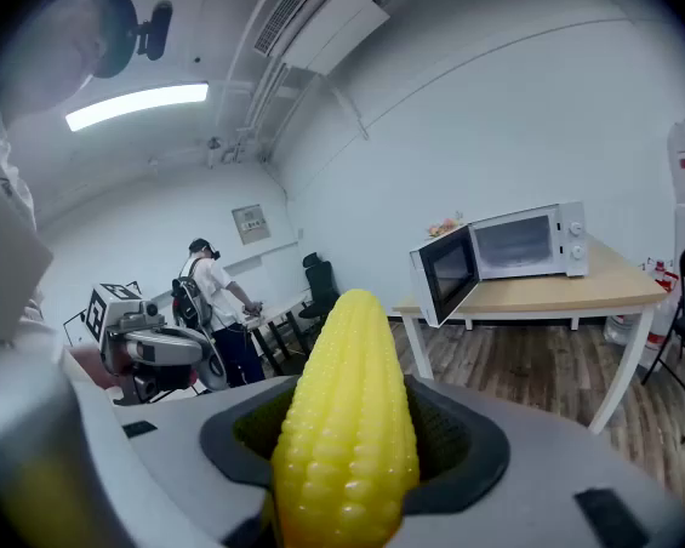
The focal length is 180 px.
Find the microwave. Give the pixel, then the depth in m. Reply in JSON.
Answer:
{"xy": [520, 244], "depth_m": 0.647}

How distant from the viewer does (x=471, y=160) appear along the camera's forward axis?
3.528 ft

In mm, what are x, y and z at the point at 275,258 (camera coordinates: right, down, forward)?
(-976, -227, 2623)

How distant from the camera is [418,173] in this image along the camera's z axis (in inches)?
54.51

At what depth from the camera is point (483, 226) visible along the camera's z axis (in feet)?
1.868

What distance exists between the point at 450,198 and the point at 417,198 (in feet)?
0.919

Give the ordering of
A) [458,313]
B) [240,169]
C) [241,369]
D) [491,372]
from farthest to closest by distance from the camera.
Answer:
[240,169], [241,369], [491,372], [458,313]

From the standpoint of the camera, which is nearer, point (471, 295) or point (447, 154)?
point (471, 295)

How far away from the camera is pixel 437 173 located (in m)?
1.286

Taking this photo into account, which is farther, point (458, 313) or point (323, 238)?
point (323, 238)

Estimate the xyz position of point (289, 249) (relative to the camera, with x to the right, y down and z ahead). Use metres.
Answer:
(-0.819, -0.385, 2.773)

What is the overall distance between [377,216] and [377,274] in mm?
634

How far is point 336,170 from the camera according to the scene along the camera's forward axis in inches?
77.36

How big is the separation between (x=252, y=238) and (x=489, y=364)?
2932 mm

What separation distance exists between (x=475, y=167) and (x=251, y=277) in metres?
2.685

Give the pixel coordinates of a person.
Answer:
[213,294]

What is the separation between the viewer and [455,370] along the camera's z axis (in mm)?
1087

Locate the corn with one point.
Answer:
(344, 420)

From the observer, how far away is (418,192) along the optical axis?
1440 millimetres

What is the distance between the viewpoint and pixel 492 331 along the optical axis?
1.245 metres
